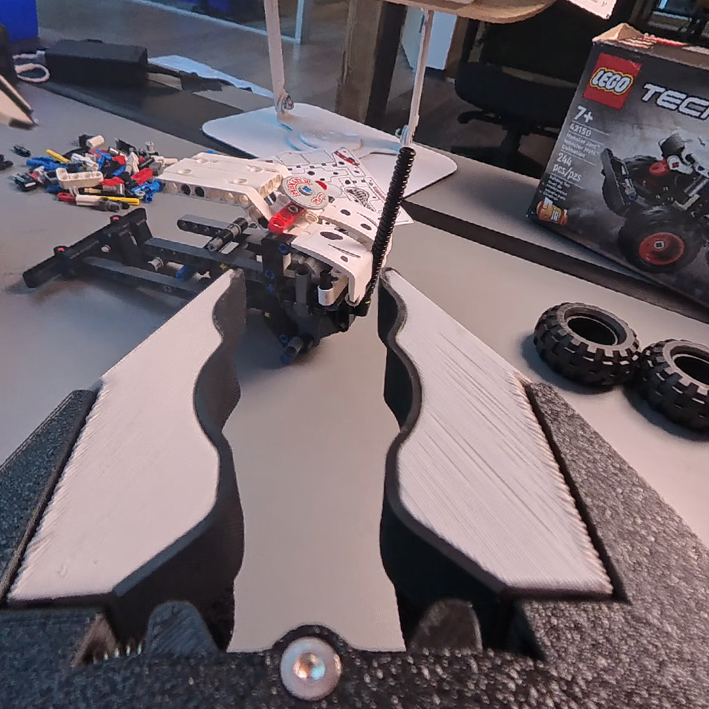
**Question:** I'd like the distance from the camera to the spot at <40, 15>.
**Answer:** approximately 3.40 metres

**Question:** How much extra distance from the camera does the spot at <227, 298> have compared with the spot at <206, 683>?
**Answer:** approximately 0.07 metres

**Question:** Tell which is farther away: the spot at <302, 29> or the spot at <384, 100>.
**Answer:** the spot at <302, 29>

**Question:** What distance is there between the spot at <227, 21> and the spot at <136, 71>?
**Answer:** approximately 4.41 metres

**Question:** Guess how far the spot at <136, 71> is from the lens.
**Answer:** approximately 0.57 metres

